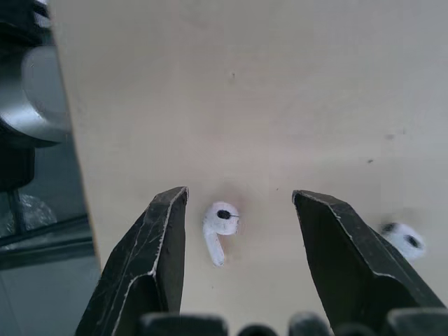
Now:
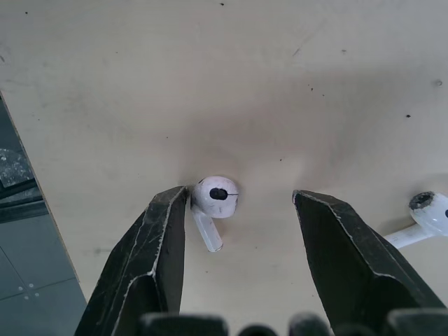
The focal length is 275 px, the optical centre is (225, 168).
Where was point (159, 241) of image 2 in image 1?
on the gripper
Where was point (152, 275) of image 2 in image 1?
on the gripper
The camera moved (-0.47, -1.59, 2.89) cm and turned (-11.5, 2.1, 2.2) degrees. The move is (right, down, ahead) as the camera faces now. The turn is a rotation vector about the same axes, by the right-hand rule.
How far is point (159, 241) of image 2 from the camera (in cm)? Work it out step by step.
Match in image 1: it moves with the camera, so can't triangulate
Depth ≈ 6.7 cm
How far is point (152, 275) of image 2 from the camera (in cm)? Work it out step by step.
Match in image 1: it moves with the camera, so can't triangulate
Depth ≈ 6.0 cm
